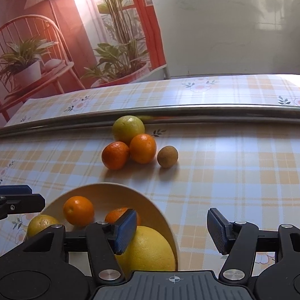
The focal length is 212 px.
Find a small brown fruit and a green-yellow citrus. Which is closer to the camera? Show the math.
Small brown fruit: pixel (167, 156), depth ≈ 25.3 cm
Green-yellow citrus: pixel (128, 129), depth ≈ 27.9 cm
Depths: 25.3 < 27.9
Closer: small brown fruit
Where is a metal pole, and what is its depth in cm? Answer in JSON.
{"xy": [238, 111], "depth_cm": 27.5}
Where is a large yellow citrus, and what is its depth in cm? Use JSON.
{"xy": [150, 251], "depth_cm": 15.0}
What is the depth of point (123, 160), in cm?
26.5
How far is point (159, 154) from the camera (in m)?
0.257
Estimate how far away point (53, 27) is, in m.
0.668
